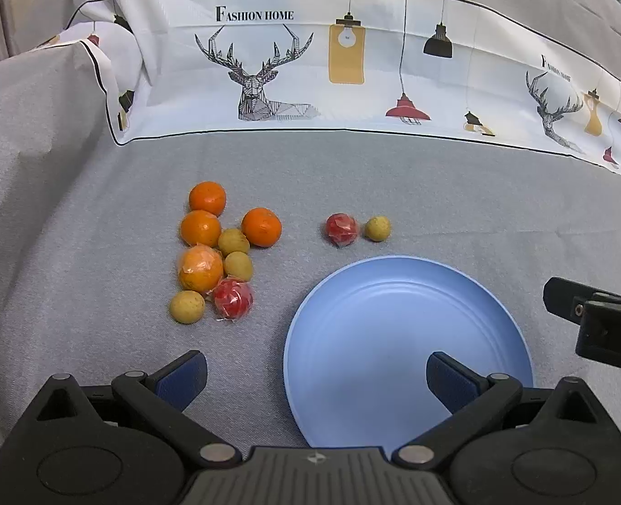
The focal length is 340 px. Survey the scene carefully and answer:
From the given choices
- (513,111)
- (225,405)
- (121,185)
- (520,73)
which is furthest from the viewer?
(513,111)

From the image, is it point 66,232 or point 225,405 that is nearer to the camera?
point 225,405

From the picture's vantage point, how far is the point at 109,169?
1.263ft

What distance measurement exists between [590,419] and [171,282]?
0.300 m

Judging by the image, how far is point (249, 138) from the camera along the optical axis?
1.458 feet

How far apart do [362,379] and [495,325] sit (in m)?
0.129

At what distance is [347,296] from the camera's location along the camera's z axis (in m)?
0.277

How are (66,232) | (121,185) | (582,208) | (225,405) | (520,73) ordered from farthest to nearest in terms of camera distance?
(520,73)
(582,208)
(121,185)
(66,232)
(225,405)

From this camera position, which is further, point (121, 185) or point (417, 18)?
point (417, 18)

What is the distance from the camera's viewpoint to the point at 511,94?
1.800ft

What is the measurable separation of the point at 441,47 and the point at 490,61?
0.108 m

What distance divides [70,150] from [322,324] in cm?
32.5

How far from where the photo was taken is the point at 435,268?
0.289 meters

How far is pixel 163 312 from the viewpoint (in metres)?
0.262

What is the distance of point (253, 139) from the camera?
1.455ft

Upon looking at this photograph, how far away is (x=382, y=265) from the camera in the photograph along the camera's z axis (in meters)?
0.288

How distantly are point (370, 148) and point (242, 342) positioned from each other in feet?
1.056

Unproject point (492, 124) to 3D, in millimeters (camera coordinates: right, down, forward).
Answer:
(345, -251, 549)

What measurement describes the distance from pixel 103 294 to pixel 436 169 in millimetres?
426

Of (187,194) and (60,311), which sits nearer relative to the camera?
(60,311)

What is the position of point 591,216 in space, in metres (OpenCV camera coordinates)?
(0.463, -0.068, 0.413)

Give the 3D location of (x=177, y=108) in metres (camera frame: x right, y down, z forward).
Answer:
(-0.218, -0.238, 0.490)

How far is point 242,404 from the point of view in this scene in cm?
22.0
